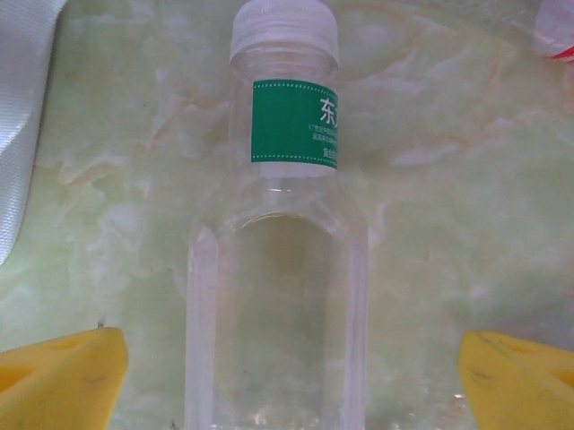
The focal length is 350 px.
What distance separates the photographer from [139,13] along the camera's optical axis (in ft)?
0.532

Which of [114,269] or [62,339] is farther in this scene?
[114,269]

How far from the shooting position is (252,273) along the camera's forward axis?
165 millimetres

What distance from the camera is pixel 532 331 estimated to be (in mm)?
163

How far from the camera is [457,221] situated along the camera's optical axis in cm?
16.2

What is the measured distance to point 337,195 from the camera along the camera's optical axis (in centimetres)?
16.3

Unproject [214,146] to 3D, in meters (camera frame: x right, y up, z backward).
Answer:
(-0.034, 0.032, -0.164)

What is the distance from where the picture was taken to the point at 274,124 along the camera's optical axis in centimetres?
11.4

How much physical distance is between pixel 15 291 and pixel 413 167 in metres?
0.198

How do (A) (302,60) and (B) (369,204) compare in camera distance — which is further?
(B) (369,204)

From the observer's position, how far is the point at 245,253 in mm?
165

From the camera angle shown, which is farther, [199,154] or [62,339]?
[199,154]

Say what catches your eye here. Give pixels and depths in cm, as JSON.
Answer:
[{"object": "white box", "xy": [22, 134], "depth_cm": 14.4}, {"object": "marbled green table", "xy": [466, 179], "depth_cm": 16.2}, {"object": "green-labelled bottle", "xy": [279, 270], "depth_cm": 16.5}]

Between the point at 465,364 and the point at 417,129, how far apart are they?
0.346 ft

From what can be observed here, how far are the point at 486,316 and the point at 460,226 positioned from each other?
1.75 inches

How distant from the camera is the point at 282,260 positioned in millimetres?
165

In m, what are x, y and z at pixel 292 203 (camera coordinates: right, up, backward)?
(0.003, 0.005, -0.164)

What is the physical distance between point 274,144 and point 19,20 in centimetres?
10.2
